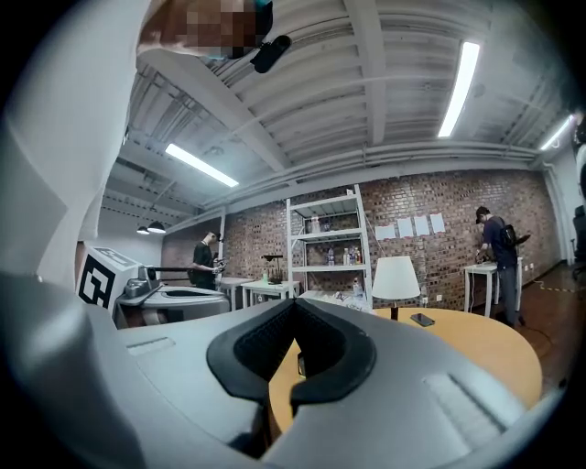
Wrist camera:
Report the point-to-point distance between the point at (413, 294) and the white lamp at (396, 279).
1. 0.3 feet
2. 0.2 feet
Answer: 1.
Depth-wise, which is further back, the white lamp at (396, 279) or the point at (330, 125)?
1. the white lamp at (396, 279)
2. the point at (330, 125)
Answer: 2.
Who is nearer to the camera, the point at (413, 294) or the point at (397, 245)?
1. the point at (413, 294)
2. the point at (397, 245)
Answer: 1.
